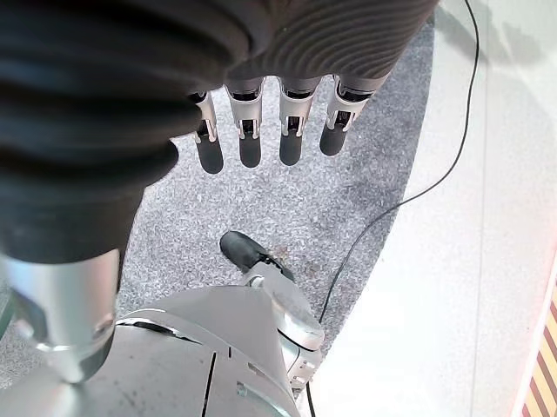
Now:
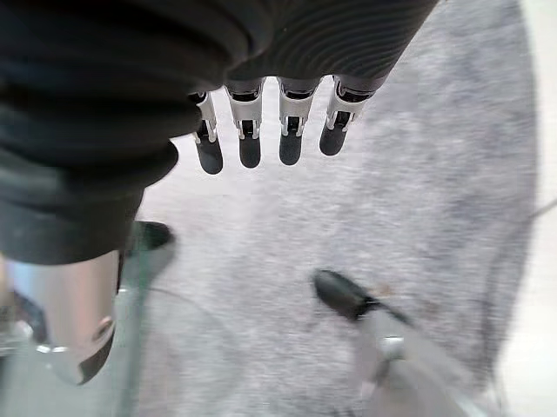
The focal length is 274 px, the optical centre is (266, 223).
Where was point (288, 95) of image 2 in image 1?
on the gripper
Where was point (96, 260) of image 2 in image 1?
on the gripper
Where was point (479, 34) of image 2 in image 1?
hidden
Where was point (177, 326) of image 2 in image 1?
hidden
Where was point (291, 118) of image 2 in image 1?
on the gripper
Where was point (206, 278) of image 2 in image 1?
hidden
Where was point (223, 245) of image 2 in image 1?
hidden
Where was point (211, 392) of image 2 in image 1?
hidden
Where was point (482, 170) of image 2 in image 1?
[371, 163]
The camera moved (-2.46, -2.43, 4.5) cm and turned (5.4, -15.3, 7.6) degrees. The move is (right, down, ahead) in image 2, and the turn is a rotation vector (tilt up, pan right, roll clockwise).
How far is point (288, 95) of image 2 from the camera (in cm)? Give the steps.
Same point in image 1: it moves with the camera, so can't triangulate
Depth ≈ 13.9 cm
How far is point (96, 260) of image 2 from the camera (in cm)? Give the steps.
Same point in image 1: it moves with the camera, so can't triangulate
Depth ≈ 5.8 cm
